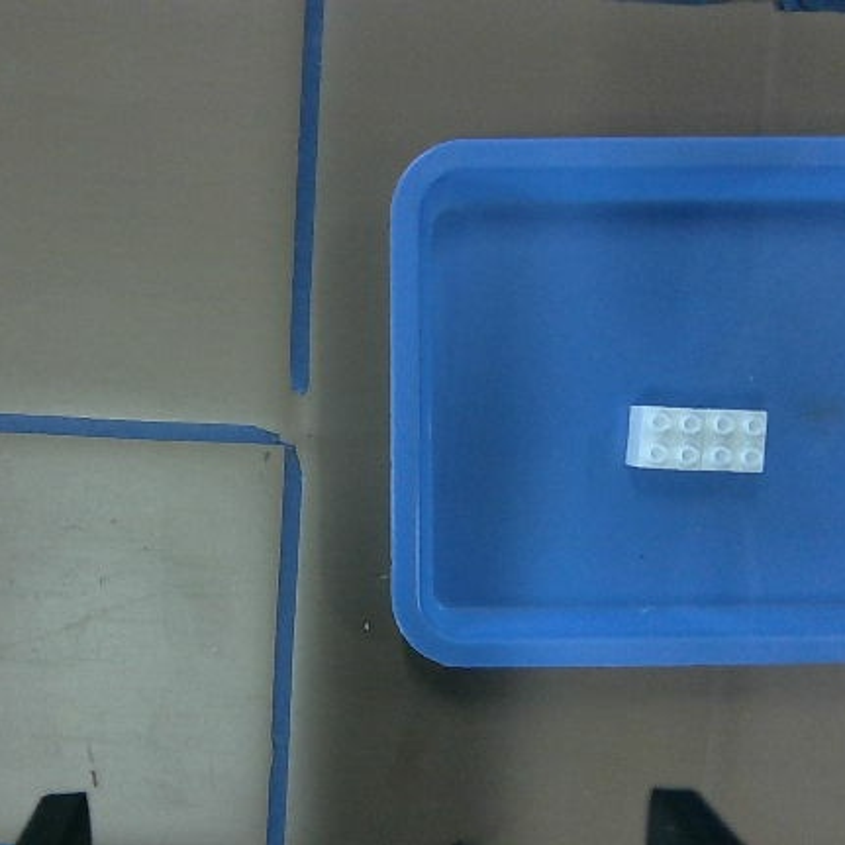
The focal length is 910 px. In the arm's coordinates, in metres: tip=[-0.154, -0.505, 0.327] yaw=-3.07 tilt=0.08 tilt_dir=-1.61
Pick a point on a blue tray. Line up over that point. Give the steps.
Blue tray: at (579, 283)
Spot straight below the gripper: (326, 561)
Offset right in the picture ≈ 0.138 m
Offset up in the picture ≈ 0.148 m
Picture right, in the arm's axes = (cos(yaw), sin(yaw)) = (cos(-3.07), sin(-3.07)) = (-0.997, -0.072)
Picture up, in the arm's axes = (-sin(yaw), cos(yaw)) = (0.072, -0.997)
Move = offset right × picture right + offset up × picture up = 0.138 × (-0.997, -0.072) + 0.148 × (0.072, -0.997) = (-0.127, -0.157) m
New position = tip + move = (-0.154, -0.505) + (-0.127, -0.157) = (-0.281, -0.662) m
Distance to move = √((-0.127)² + (-0.157)²) = 0.202 m
Lined up to begin with (within 0.02 m)? 0.202 ≥ 0.02, so no
